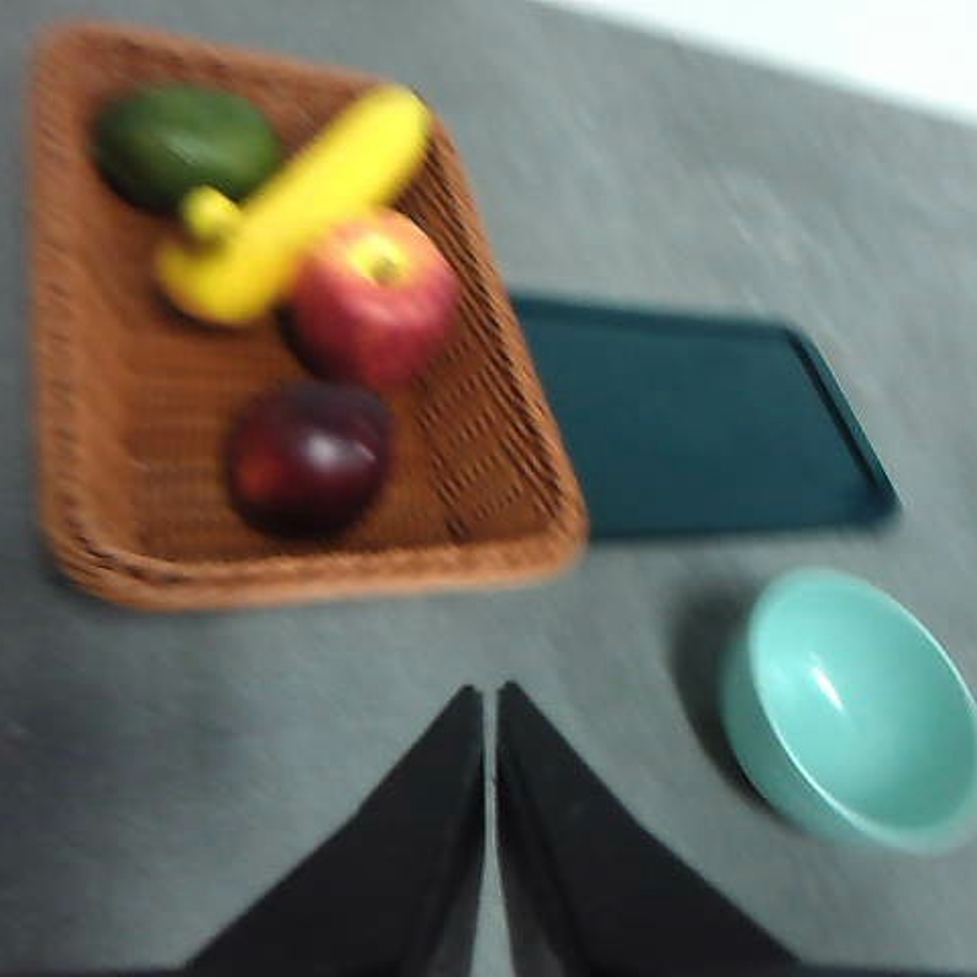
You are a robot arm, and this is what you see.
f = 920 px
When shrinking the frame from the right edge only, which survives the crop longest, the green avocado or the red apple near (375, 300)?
The green avocado.
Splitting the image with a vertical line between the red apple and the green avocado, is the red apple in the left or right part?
Right.
